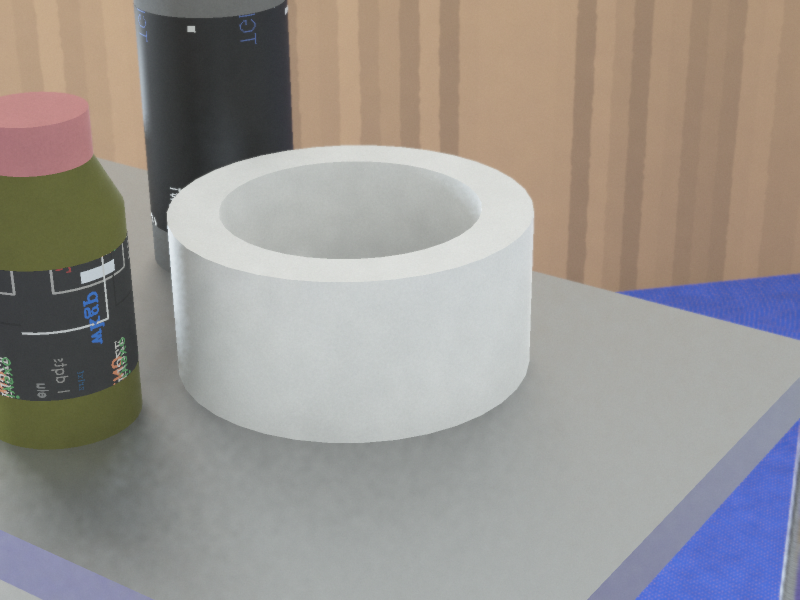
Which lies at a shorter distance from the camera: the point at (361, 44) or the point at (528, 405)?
point at (528, 405)

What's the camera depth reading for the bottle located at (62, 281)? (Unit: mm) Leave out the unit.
396

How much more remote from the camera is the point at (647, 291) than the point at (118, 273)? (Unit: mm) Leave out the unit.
3719

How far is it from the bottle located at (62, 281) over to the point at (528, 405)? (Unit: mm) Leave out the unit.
134

